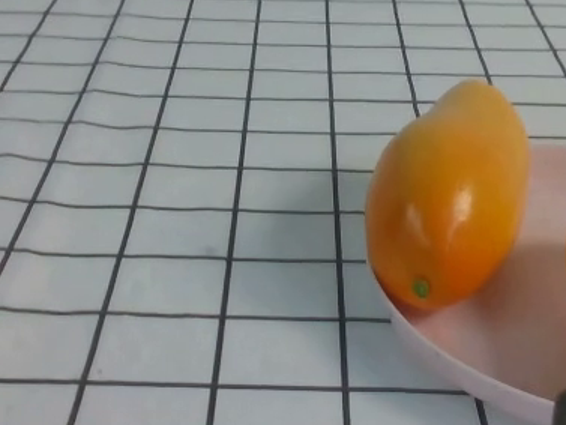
> At what distance from the camera does the pink plate at x=511, y=329 appear, in m?
0.356
> Give the depth of the spot at pixel x=170, y=391 relative to the camera. [m]
0.328
> Which of the spot at pixel x=185, y=368 and the spot at pixel x=119, y=204 is at the front, depth-wise?
spot at pixel x=185, y=368
> So how far away from us is the spot at pixel x=544, y=71 in this picture, in m?
0.568
> Give the depth of the spot at pixel x=383, y=189 relative to the camera. [m]
0.346
> Say how far the pink plate at x=511, y=329 is from the spot at pixel x=170, y=391. [m]
0.135
